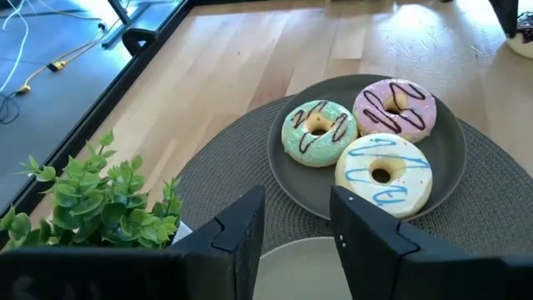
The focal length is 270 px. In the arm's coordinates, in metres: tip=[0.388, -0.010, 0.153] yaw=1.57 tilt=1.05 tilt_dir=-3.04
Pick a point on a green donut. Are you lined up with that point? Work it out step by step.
Green donut: at (319, 130)
Spot straight below the gripper: (314, 289)
Error right in the picture ≈ 0.024 m
Error up in the picture ≈ 0.162 m
Picture right, in the arm's axes = (cos(yaw), sin(yaw)) = (cos(1.57), sin(1.57)) = (0.001, 1.000)
Picture up, in the arm's axes = (-sin(yaw), cos(yaw)) = (-1.000, 0.001)
Move = error right × picture right + error up × picture up = 0.024 × (0.001, 1.000) + 0.162 × (-1.000, 0.001) = (-0.162, 0.024) m
Goal = tip + move = (0.388, -0.010) + (-0.162, 0.024) = (0.226, 0.014) m
Distance to move = √((-0.162)² + 0.024²) = 0.164 m
Lined up (within 0.02 m)? 0.164 ≥ 0.02, so no
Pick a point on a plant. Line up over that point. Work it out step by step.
Plant: at (101, 219)
Spot straight below the gripper: (314, 289)
Error right in the picture ≈ -0.111 m
Error up in the picture ≈ 0.012 m
Picture right, in the arm's axes = (cos(yaw), sin(yaw)) = (cos(1.57), sin(1.57)) = (0.001, 1.000)
Picture up, in the arm's axes = (-sin(yaw), cos(yaw)) = (-1.000, 0.001)
Move = error right × picture right + error up × picture up = -0.111 × (0.001, 1.000) + 0.012 × (-1.000, 0.001) = (-0.012, -0.111) m
Goal = tip + move = (0.388, -0.010) + (-0.012, -0.111) = (0.376, -0.121) m
Distance to move = √((-0.012)² + (-0.111)²) = 0.112 m
Lined up to begin with (within 0.02 m)? 0.112 ≥ 0.02, so no
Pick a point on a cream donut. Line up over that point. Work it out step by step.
Cream donut: at (380, 153)
Spot straight below the gripper: (314, 289)
Error right in the picture ≈ 0.074 m
Error up in the picture ≈ 0.105 m
Picture right, in the arm's axes = (cos(yaw), sin(yaw)) = (cos(1.57), sin(1.57)) = (0.001, 1.000)
Picture up, in the arm's axes = (-sin(yaw), cos(yaw)) = (-1.000, 0.001)
Move = error right × picture right + error up × picture up = 0.074 × (0.001, 1.000) + 0.105 × (-1.000, 0.001) = (-0.105, 0.074) m
Goal = tip + move = (0.388, -0.010) + (-0.105, 0.074) = (0.283, 0.064) m
Distance to move = √((-0.105)² + 0.074²) = 0.128 m
Lined up to begin with (within 0.02 m)? 0.128 ≥ 0.02, so no
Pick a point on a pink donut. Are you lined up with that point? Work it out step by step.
Pink donut: at (395, 108)
Spot straight below the gripper: (314, 289)
Error right in the picture ≈ 0.108 m
Error up in the picture ≈ 0.170 m
Picture right, in the arm's axes = (cos(yaw), sin(yaw)) = (cos(1.57), sin(1.57)) = (0.001, 1.000)
Picture up, in the arm's axes = (-sin(yaw), cos(yaw)) = (-1.000, 0.001)
Move = error right × picture right + error up × picture up = 0.108 × (0.001, 1.000) + 0.170 × (-1.000, 0.001) = (-0.170, 0.108) m
Goal = tip + move = (0.388, -0.010) + (-0.170, 0.108) = (0.218, 0.098) m
Distance to move = √((-0.170)² + 0.108²) = 0.201 m
Lined up (within 0.02 m)? 0.201 ≥ 0.02, so no
